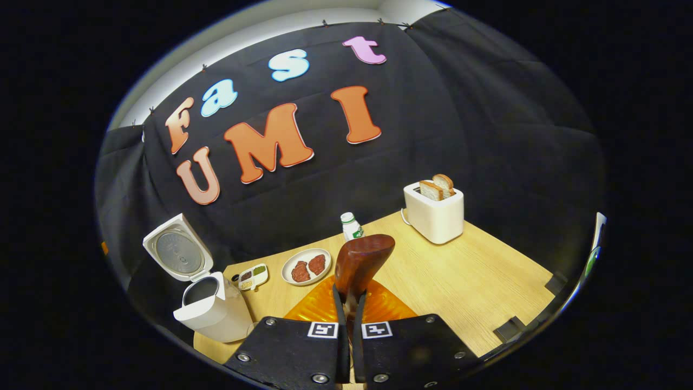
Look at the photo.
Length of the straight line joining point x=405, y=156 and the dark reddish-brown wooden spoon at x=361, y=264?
I get 79.5 centimeters.
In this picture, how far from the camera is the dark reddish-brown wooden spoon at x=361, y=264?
9.0 centimeters from the camera.
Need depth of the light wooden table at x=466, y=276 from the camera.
The light wooden table at x=466, y=276 sits about 31.3 centimeters away.
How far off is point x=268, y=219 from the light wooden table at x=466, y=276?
Somewhere around 81.9 centimeters.
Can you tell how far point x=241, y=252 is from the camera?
Roughly 80.1 centimeters.
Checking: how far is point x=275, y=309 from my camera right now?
I'd estimate 39.8 centimeters.
